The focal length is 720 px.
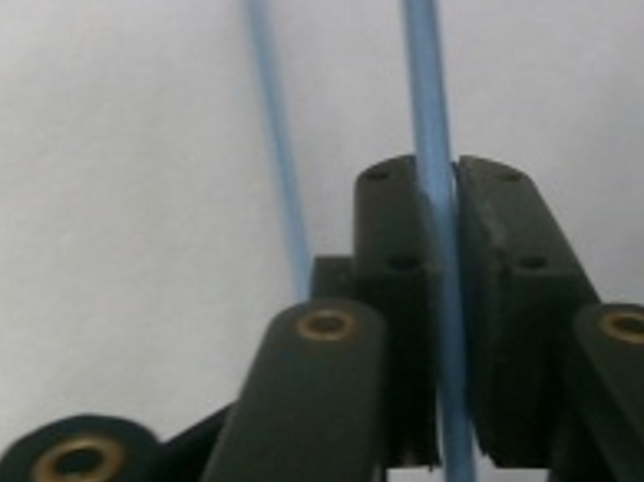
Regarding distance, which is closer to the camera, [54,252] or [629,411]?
[629,411]

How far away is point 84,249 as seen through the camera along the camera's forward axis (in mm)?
203

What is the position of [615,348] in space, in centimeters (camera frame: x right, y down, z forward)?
(2.9, 1.1, 6.8)

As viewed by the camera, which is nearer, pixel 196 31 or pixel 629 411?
pixel 629 411

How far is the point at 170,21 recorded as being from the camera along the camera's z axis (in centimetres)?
22.9

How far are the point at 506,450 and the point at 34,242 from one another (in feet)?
0.516

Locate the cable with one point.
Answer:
(424,54)

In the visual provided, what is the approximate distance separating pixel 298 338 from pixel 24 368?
0.463ft

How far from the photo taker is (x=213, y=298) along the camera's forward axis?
0.196 meters

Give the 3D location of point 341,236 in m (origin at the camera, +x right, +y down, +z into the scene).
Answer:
(0.006, -0.001, 0.201)

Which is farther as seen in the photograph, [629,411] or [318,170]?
[318,170]

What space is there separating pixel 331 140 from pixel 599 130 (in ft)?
0.262

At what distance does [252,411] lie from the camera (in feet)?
0.202

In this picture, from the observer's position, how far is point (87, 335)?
7.63 inches

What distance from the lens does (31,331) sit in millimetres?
195

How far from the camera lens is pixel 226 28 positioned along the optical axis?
0.746 feet

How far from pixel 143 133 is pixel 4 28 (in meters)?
0.057

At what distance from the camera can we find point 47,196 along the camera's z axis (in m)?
0.209
